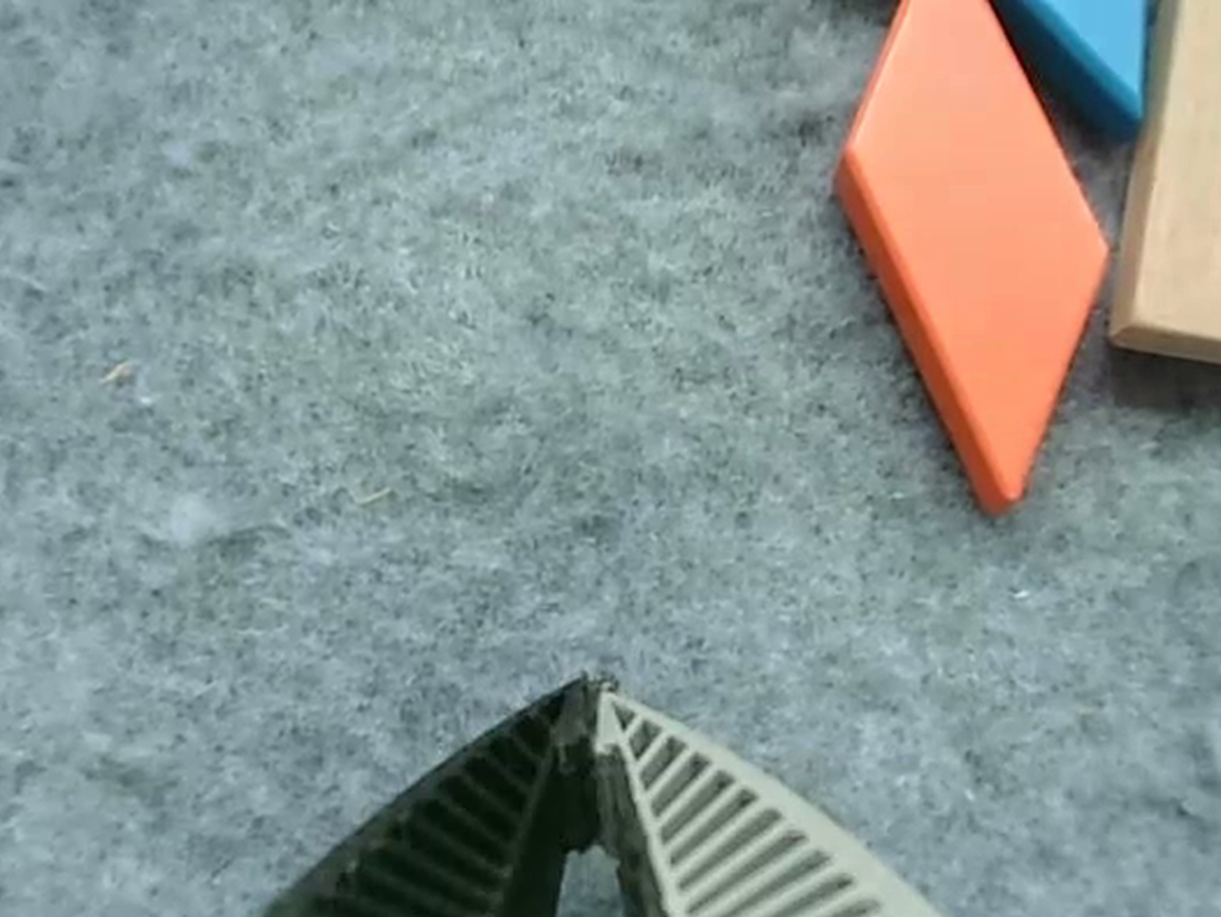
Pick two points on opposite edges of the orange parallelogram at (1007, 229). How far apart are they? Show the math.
Actual size ≈ 2.6 cm
Opposite edges: (881, 288), (1083, 195)
Apparent size = √((1083 - 881)² + (288 - 195)²) = 222 px
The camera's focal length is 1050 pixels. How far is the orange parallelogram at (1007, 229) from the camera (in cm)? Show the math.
Distance from the camera = focal length × actual size / apparent size = 1050 × 2.6 / 222 = 12.3 cm
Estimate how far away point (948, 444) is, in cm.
13.4
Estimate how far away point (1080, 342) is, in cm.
13.4
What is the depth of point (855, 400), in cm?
13.5
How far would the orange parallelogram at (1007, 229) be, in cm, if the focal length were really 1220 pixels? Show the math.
Distance from the camera = focal length × actual size / apparent size = 1220 × 2.6 / 222 = 14.3 cm
